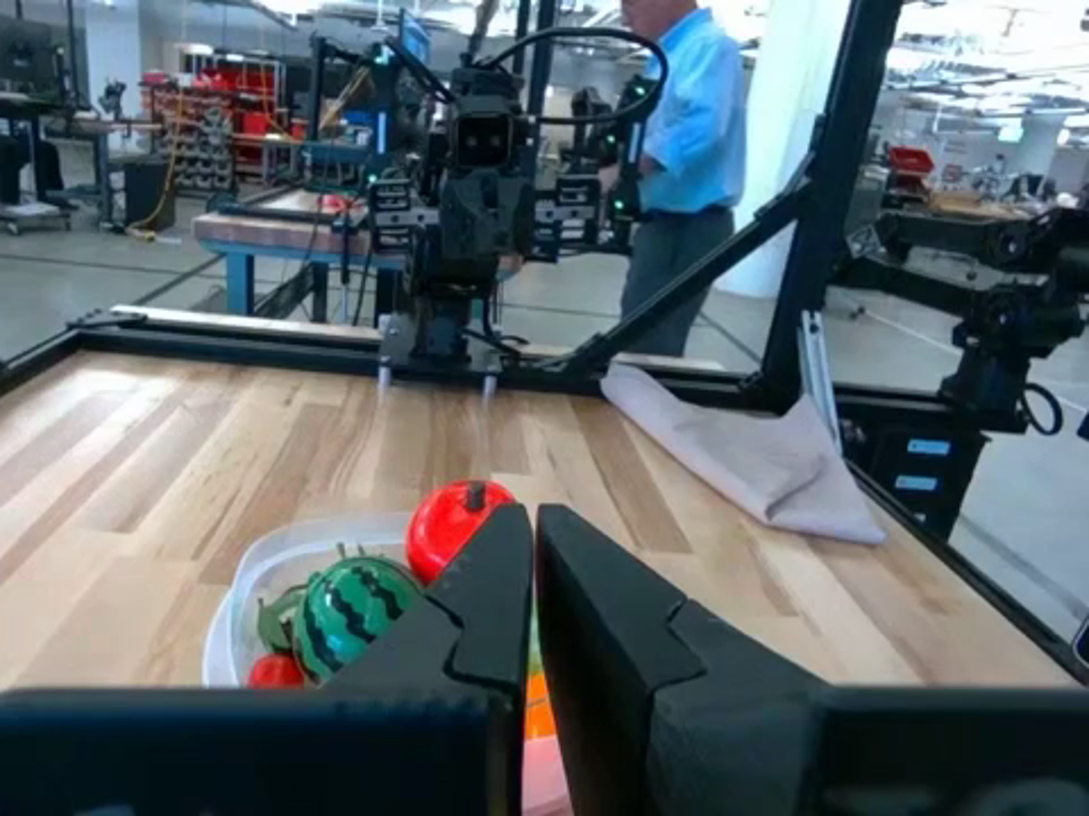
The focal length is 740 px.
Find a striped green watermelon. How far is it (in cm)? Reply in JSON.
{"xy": [364, 590], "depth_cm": 31.0}
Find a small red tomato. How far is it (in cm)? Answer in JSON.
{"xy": [273, 672], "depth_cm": 30.7}
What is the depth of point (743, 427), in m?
0.700
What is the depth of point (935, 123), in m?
4.052
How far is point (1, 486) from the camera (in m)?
0.473
